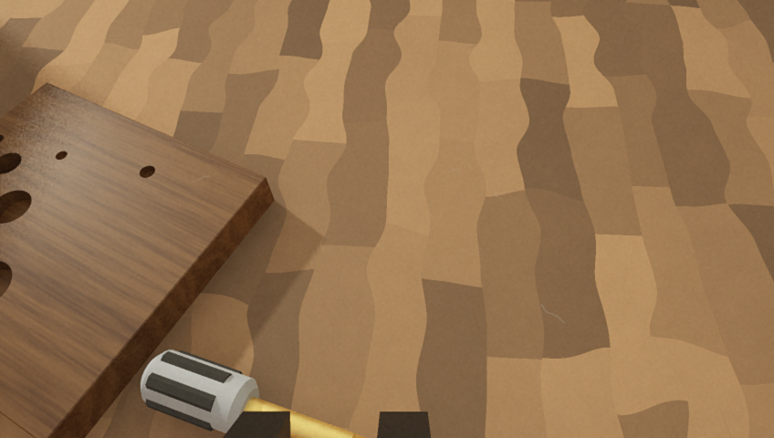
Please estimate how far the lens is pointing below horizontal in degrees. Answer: 56
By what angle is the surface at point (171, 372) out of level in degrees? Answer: 6
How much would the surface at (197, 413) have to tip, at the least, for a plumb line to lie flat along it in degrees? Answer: 37
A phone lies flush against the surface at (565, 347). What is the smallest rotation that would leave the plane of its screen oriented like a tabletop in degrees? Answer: 0
